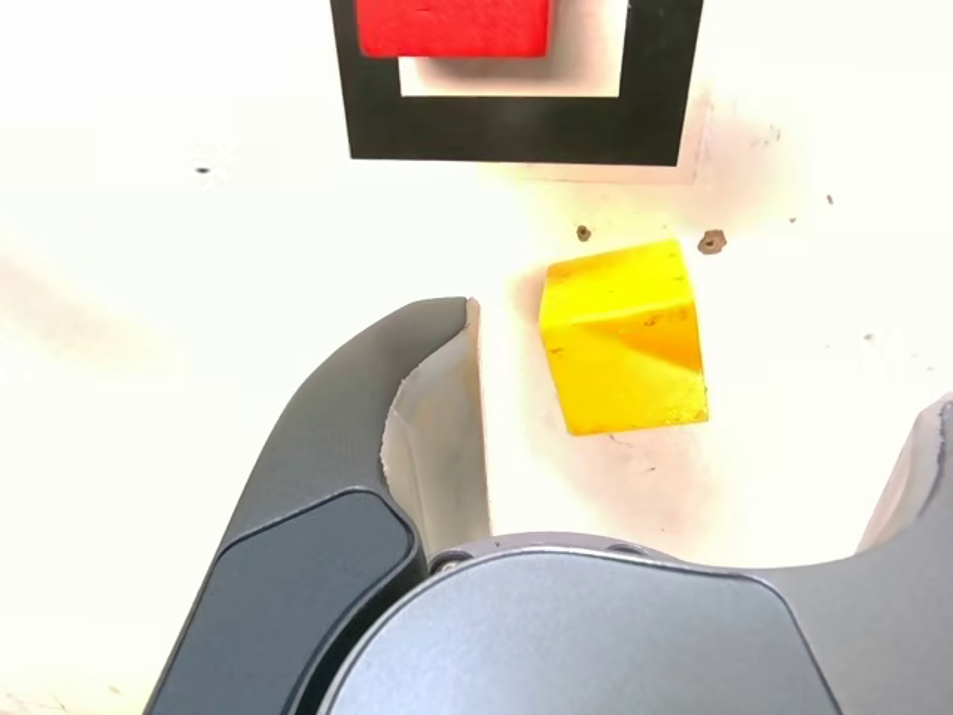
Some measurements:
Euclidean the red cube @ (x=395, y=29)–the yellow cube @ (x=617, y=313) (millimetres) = 85
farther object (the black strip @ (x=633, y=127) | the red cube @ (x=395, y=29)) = black strip
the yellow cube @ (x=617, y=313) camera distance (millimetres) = 152
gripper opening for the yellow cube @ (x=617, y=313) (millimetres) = 39
